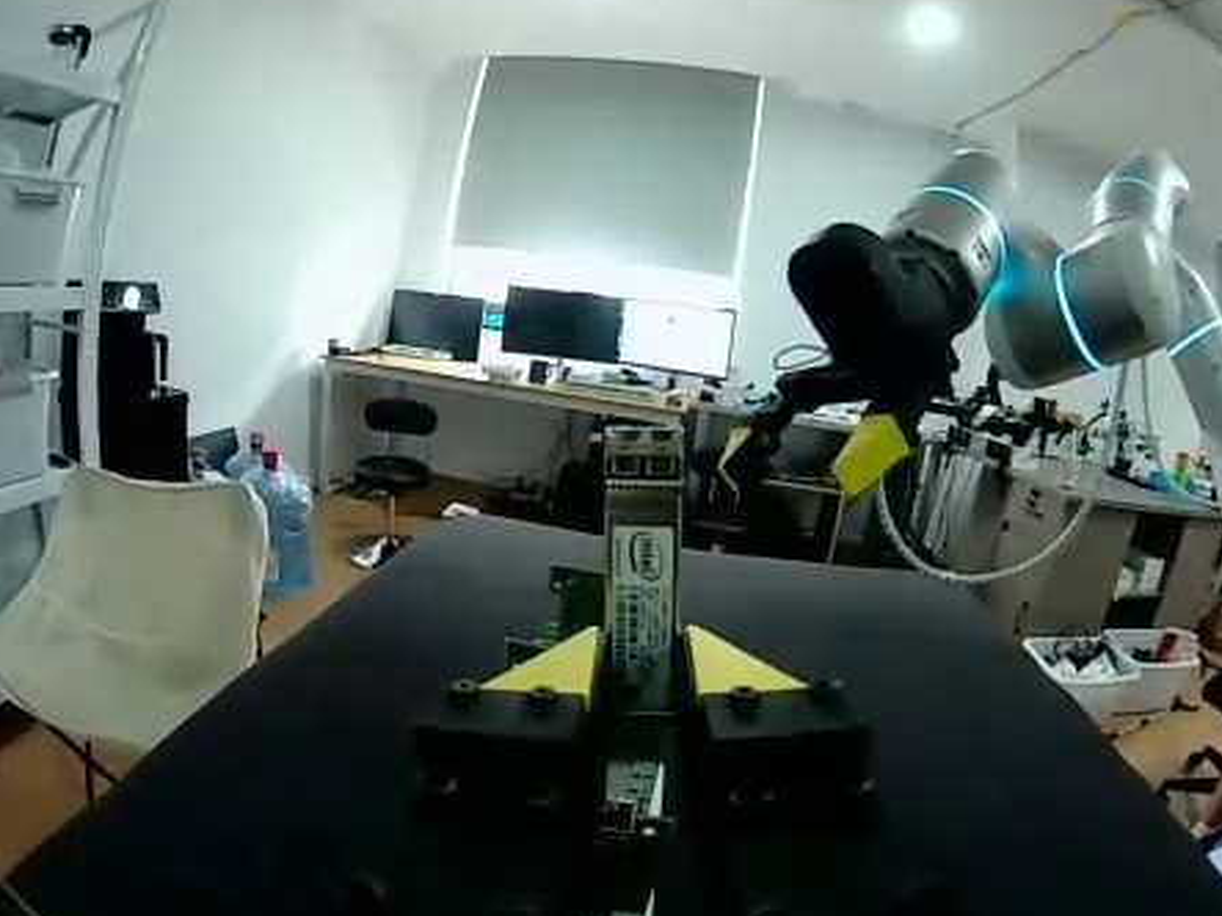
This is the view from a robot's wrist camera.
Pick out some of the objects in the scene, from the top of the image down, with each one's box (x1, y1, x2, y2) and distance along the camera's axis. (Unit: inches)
- grey window blind: [452, 58, 759, 276]; 116.0 in
- computer monitor: [502, 287, 623, 364]; 114.9 in
- computer monitor: [386, 290, 485, 361]; 123.3 in
- computer monitor: [618, 301, 737, 381]; 116.3 in
- wooden desk: [312, 353, 690, 480]; 99.4 in
- black stool: [348, 397, 439, 568]; 81.3 in
- clear water bottle: [243, 450, 314, 596]; 65.5 in

